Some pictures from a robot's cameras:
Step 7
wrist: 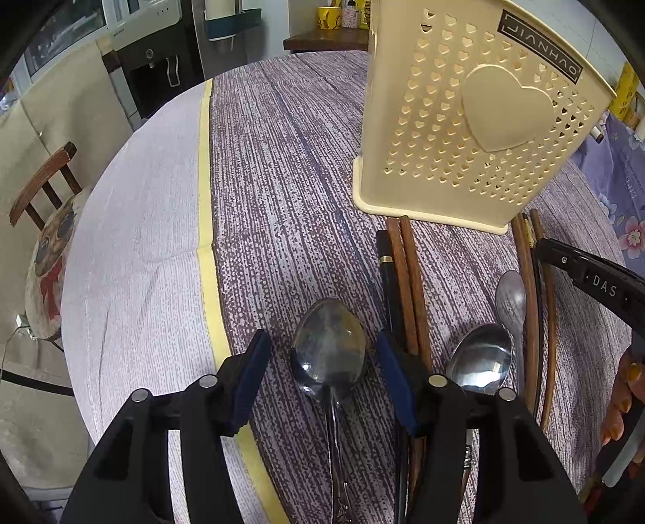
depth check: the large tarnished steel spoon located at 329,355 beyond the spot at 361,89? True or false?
false
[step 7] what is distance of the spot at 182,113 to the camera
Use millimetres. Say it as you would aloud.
two hundred thirty-four millimetres
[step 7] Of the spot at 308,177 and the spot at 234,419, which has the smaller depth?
the spot at 234,419
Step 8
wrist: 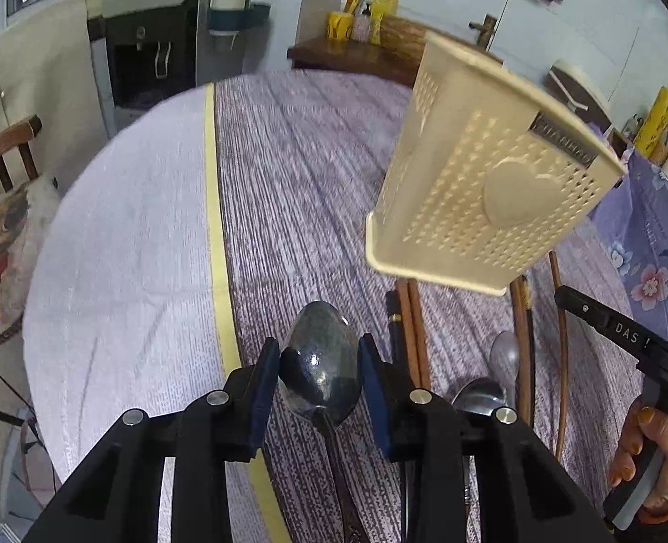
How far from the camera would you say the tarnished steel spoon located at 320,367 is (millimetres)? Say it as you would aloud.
one hundred seven millimetres
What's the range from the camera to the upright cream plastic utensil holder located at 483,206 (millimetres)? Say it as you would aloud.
one hundred forty-nine millimetres
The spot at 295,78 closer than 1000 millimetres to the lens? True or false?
true
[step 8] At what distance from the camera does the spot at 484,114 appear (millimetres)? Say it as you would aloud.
one hundred three millimetres
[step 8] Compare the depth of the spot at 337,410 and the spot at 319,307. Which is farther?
the spot at 319,307
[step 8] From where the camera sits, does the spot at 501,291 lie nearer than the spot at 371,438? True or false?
false
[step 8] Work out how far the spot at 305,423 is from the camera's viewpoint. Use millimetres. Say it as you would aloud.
one hundred forty millimetres
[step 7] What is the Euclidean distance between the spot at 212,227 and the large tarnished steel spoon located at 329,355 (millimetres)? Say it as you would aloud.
one hundred fifteen millimetres
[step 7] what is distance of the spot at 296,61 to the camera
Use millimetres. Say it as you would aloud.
three hundred twenty-two millimetres
